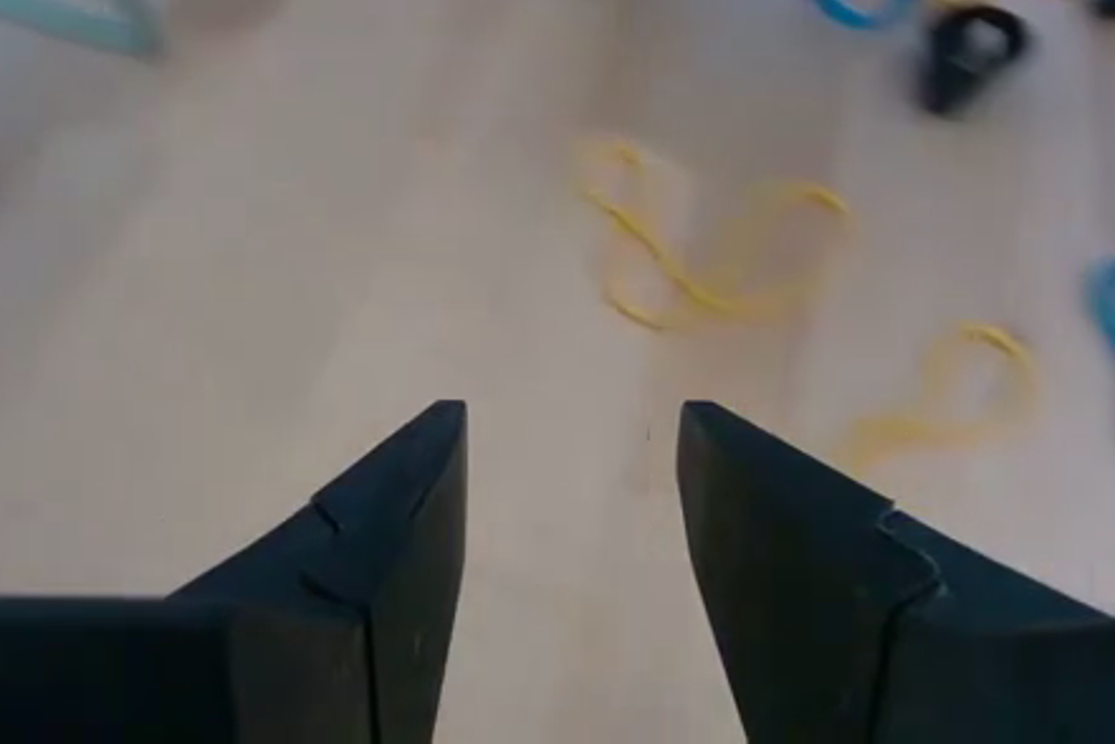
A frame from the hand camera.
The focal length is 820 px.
### depth from camera for the small black clip near (969, 59)
No need to be exact.
about 31 centimetres

### What is the maximum extent of the small black clip near (969, 59)? No need to be exact.
about 5 centimetres

